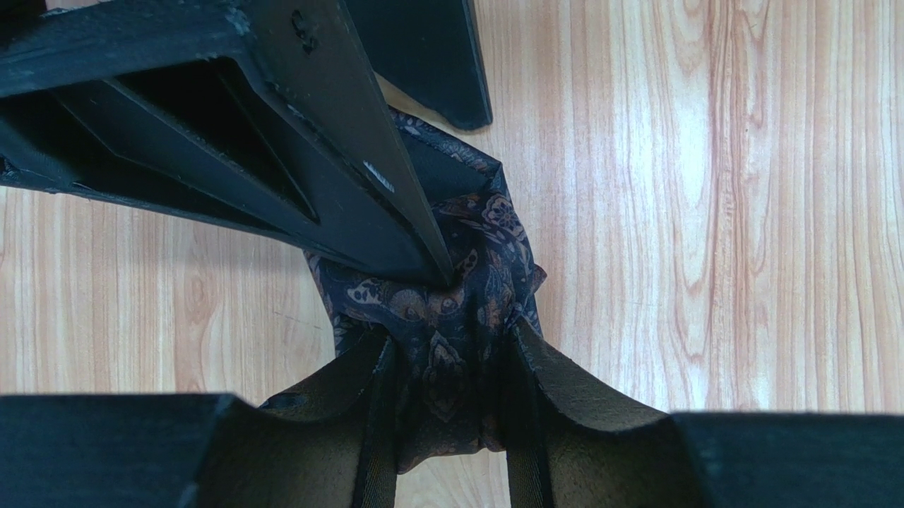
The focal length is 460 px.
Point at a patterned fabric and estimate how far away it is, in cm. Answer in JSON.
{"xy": [447, 325], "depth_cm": 12.2}
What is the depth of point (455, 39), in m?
0.143
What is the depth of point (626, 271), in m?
0.163
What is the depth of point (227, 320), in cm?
18.0
